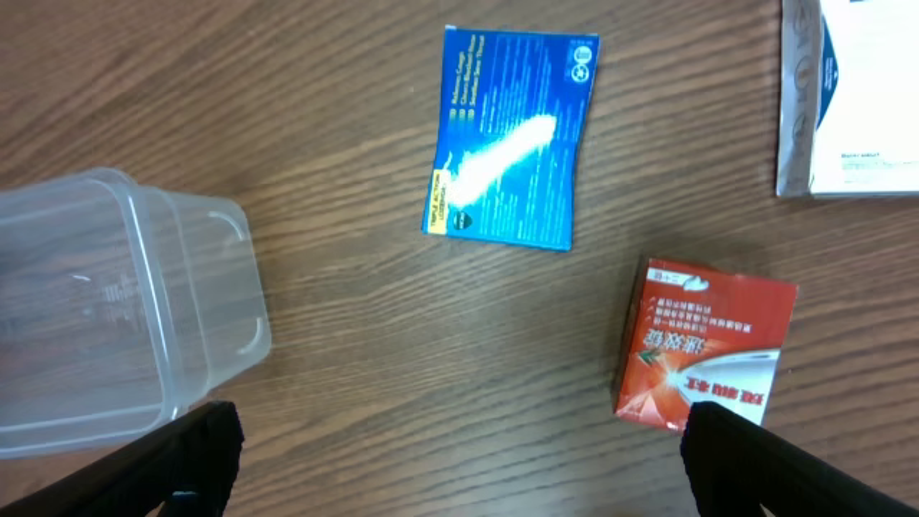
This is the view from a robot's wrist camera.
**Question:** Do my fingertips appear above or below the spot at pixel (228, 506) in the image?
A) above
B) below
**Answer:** A) above

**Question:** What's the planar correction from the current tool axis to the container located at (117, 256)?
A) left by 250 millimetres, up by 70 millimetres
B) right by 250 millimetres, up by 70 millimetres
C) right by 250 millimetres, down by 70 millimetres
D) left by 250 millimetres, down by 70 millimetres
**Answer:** D) left by 250 millimetres, down by 70 millimetres

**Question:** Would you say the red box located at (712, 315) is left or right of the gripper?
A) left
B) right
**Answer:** B) right

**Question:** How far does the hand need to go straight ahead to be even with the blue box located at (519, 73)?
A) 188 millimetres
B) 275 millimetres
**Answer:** A) 188 millimetres

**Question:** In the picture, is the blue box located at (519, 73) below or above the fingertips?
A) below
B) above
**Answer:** B) above

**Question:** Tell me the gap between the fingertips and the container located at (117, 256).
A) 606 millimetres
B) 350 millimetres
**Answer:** B) 350 millimetres

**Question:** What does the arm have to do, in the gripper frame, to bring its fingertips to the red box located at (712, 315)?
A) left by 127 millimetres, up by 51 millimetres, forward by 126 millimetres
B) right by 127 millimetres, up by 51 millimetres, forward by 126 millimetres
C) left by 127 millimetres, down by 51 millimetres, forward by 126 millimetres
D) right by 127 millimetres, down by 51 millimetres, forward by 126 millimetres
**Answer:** D) right by 127 millimetres, down by 51 millimetres, forward by 126 millimetres

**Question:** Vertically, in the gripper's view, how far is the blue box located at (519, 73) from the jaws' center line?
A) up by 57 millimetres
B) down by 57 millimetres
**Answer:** A) up by 57 millimetres

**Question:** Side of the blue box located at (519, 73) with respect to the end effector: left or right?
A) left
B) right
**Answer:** B) right

